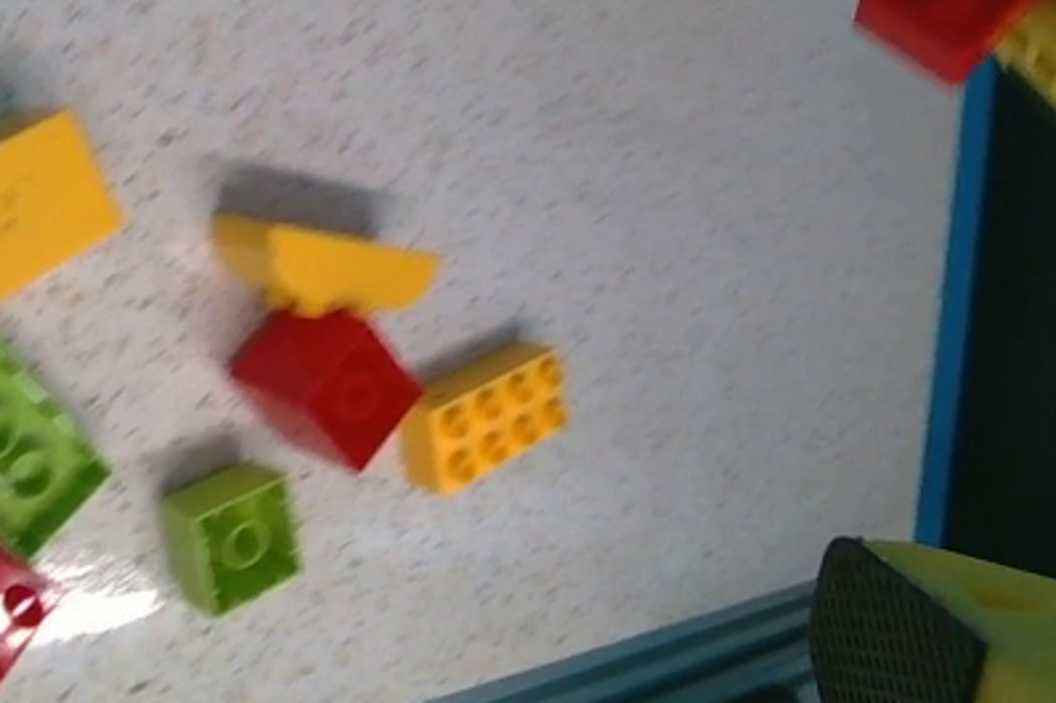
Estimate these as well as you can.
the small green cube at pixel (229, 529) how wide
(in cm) 3.6 centimeters
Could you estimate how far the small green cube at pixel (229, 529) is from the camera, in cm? 28.8 centimeters
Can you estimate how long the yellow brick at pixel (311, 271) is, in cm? 6.2 centimeters
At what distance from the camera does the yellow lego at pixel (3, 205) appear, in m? 0.230 meters
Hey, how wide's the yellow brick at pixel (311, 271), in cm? 2.4 centimeters
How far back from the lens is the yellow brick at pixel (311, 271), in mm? 287 millimeters
